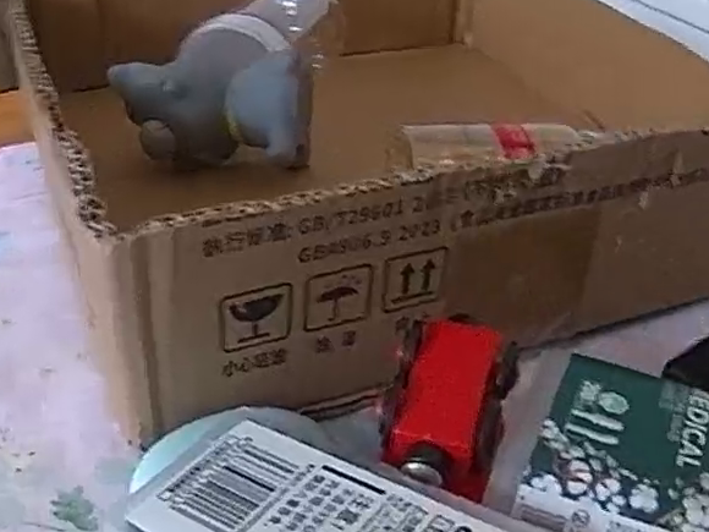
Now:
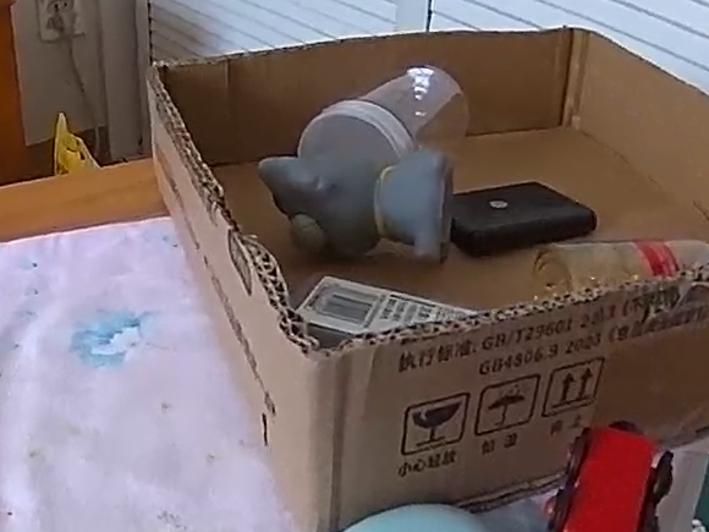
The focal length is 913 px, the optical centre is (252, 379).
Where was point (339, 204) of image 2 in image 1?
[187, 106]
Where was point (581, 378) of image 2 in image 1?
[422, 269]
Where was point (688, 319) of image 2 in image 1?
[544, 207]
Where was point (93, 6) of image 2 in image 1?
out of view
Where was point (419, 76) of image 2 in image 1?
out of view
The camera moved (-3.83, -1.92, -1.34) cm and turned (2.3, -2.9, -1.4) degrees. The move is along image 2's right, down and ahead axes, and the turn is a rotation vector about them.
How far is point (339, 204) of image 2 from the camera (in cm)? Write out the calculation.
Match in image 1: (187, 106)
Lens distortion: too large to triangulate
Depth by eye: about 34.4 cm
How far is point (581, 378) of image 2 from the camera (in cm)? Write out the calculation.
Match in image 1: (422, 269)
Lens distortion: too large to triangulate
Depth by eye: about 26.4 cm
